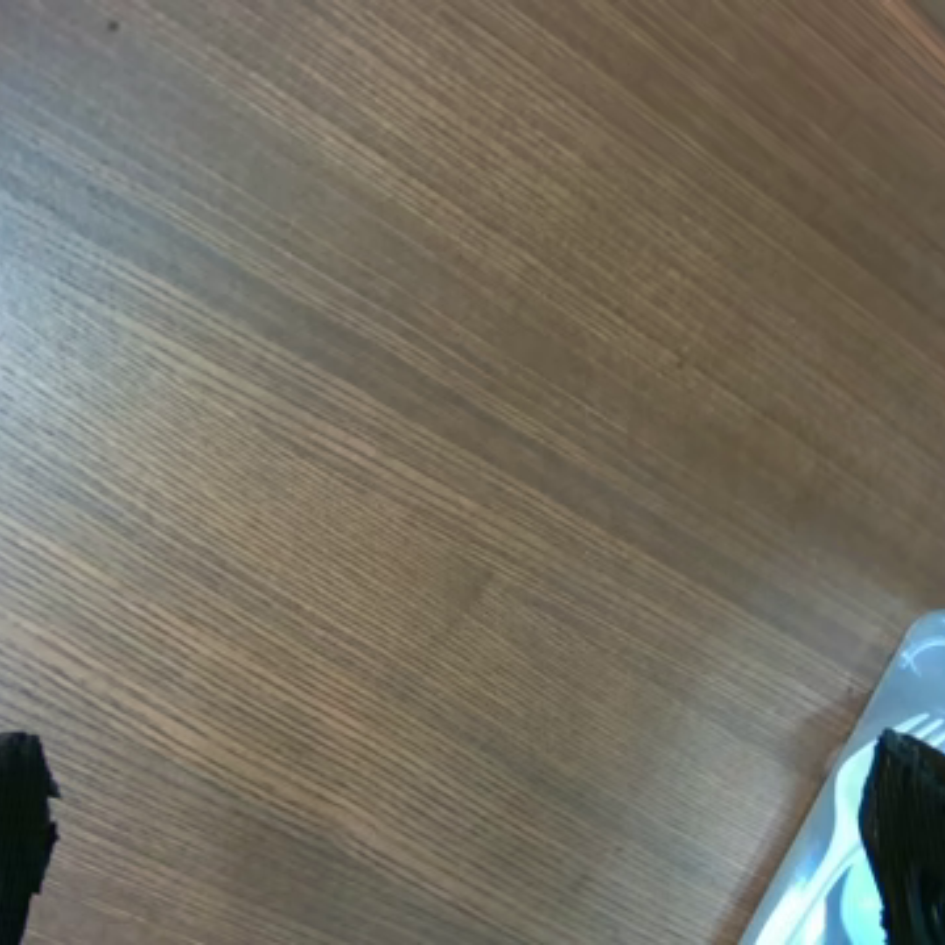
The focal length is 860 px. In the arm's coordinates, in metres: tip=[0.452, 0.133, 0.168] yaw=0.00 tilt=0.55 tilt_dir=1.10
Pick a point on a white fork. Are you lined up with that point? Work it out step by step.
White fork: pixel (801, 904)
Going straight down, the gripper lands at: (304, 595)
Error right in the picture ≈ 0.184 m
Error up in the picture ≈ -0.118 m
Picture right, in the arm's axes = (cos(yaw), sin(yaw)) = (cos(0.00), sin(0.00)) = (1.000, 0.000)
Picture up, in the arm's axes = (-sin(yaw), cos(yaw)) = (0.000, 1.000)
Move = error right × picture right + error up × picture up = 0.184 × (1.000, 0.000) + (-0.118) × (0.000, 1.000) = (0.184, -0.118) m
New position = tip + move = (0.452, 0.133) + (0.184, -0.118) = (0.636, 0.015) m
Length of the move = √(0.184² + (-0.118)²) = 0.219 m
Lined up (within 0.02 m)? 0.219 ≥ 0.02, so no
